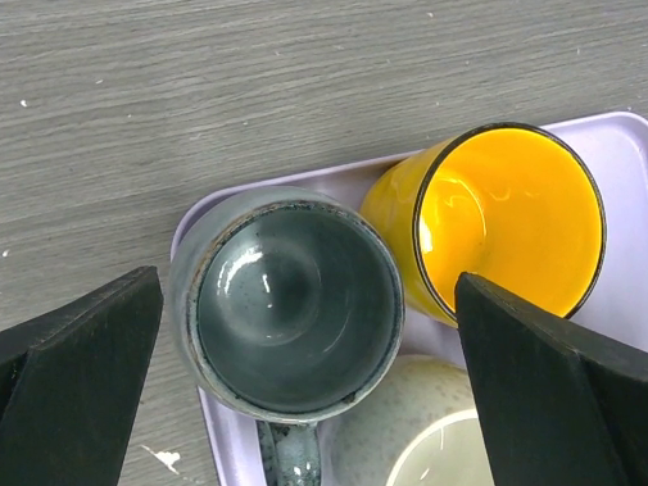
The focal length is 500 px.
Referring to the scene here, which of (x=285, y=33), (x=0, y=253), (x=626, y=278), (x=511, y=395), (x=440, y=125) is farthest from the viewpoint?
(x=626, y=278)

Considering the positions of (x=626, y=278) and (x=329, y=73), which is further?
(x=626, y=278)

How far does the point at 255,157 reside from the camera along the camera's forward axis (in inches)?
10.39

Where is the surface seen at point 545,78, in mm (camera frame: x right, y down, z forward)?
(138, -102, 309)

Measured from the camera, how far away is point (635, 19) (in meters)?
0.327

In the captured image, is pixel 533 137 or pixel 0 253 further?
pixel 0 253

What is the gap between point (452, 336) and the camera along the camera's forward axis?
0.290 metres

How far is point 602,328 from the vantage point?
315 mm

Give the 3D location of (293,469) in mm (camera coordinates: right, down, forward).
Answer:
(-11, 84, 188)

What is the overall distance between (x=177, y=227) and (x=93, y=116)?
2.71 inches

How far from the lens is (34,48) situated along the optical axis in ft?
0.777

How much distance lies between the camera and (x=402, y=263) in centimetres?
20.5

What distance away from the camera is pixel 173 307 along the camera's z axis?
181mm

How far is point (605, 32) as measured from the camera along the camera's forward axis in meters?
0.320

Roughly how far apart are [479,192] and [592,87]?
11.9 cm

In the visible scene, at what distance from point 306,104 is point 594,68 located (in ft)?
0.632

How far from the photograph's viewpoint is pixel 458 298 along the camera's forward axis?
0.489 ft

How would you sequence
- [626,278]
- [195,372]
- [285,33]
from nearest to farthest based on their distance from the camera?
1. [195,372]
2. [285,33]
3. [626,278]

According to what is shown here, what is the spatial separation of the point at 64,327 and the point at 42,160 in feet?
0.576

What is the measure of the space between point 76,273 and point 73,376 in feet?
0.536

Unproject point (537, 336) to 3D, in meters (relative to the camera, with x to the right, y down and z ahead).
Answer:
(0.041, 0.018, 0.097)

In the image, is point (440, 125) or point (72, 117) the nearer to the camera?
point (72, 117)

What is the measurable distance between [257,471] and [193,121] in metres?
0.184
